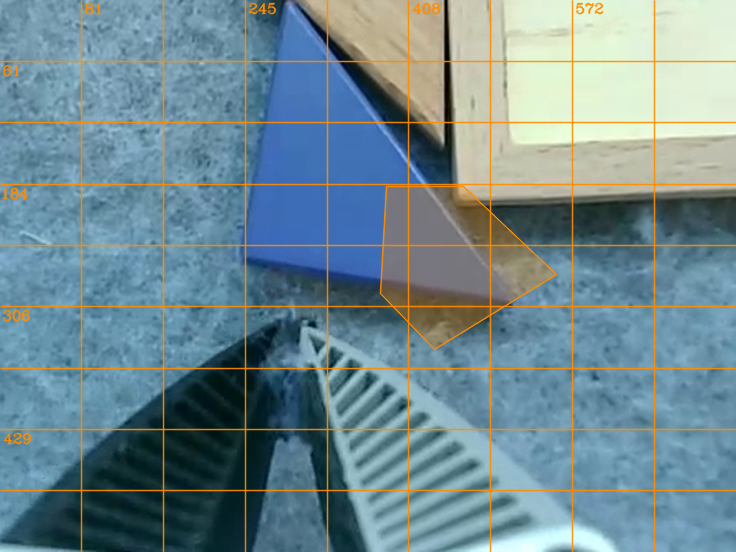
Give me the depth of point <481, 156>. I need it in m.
0.122 meters
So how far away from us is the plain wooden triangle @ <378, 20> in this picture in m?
0.124 meters
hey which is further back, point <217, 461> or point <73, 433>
point <73, 433>
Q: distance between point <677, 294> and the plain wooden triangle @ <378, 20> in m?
0.068 meters
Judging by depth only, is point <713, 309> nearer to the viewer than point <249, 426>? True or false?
false
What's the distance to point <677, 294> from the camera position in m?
0.130 meters
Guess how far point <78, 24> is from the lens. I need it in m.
0.135 meters
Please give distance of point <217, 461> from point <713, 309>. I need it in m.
0.086 meters
